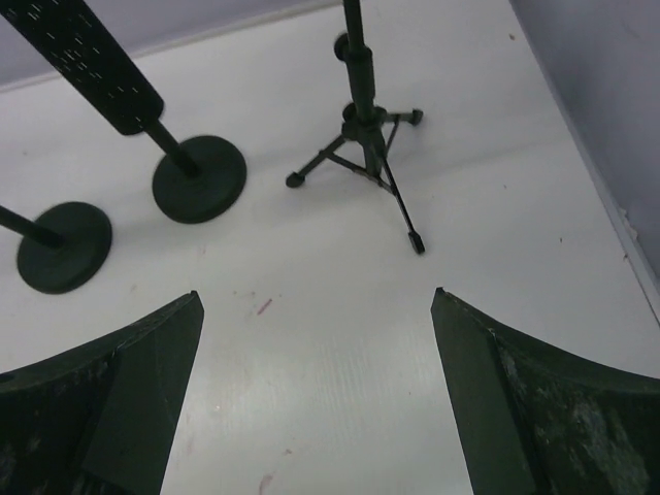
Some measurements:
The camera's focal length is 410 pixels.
Q1. Need to know how much deeper the surface at (31, 326) is than the surface at (594, 228). In cm, please.
A1. 6.2 centimeters.

Q2. How far is the surface at (567, 101) from where the picture was taken (cm)?
A2. 42.7 centimeters.

Q3. Which is more close to camera, the surface at (85, 233) or the surface at (419, 386)?
A3. The surface at (419, 386).

Q4. What depth does the camera see the surface at (526, 363) at (cm)?
A4. 8.1 centimeters.

Q5. Can you estimate how far the surface at (31, 326) is from the surface at (594, 228) (cm)?
A5. 57.3 centimeters.

